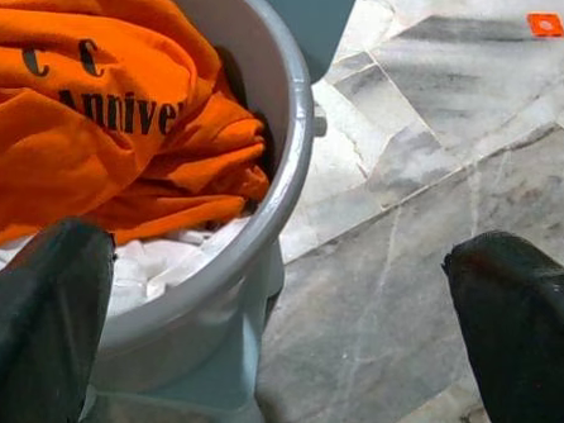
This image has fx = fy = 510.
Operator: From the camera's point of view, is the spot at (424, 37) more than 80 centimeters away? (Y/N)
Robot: Y
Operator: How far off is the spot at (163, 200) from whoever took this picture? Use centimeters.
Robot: Somewhere near 30.6 centimeters.
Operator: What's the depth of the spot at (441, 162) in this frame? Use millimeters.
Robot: Close to 997 millimeters.
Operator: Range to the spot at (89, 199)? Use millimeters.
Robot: Somewhere near 280 millimeters.
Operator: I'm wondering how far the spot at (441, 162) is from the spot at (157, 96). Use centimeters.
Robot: About 79.9 centimeters apart.
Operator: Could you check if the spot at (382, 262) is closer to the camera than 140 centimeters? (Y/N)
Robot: Y
